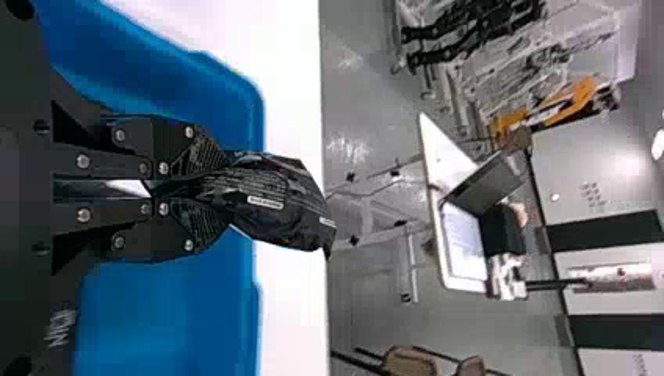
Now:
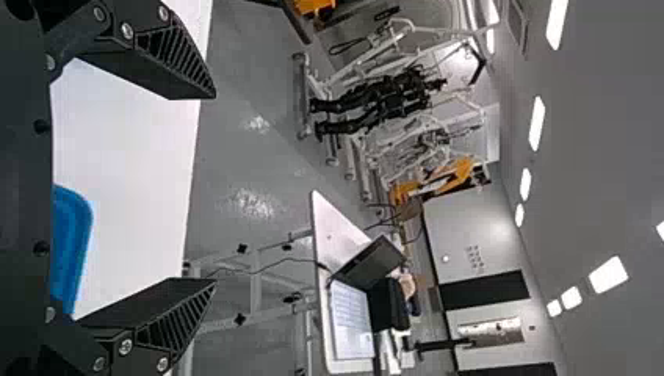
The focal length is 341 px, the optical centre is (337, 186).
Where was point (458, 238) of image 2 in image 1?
[571, 175]
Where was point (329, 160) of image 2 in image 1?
[424, 94]
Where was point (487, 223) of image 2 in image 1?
[612, 157]
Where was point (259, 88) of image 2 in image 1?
[349, 21]
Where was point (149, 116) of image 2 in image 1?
[281, 28]
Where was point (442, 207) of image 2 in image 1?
[553, 141]
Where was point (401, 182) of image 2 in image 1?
[503, 114]
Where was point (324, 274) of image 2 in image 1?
[437, 196]
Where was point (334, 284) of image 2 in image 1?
[447, 205]
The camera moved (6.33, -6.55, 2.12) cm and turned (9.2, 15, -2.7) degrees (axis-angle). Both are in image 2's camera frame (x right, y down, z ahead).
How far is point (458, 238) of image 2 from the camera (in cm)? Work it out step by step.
In image 1: (571, 175)
Lens distortion: small
With the camera's turn undone = (571, 175) rotated by (-9.2, -15, 2.7) degrees = (458, 236)
Shift in y = 236 - 238 = -2 px, too small to triangulate
Estimated depth ~ 899.2 cm
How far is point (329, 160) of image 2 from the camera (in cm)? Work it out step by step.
In image 1: (424, 94)
Lens distortion: small
With the camera's turn undone = (424, 94) rotated by (-9.2, -15, 2.7) degrees = (334, 155)
Shift in x = 334 - 329 = 5 px, too small to triangulate
Estimated depth ~ 361.9 cm
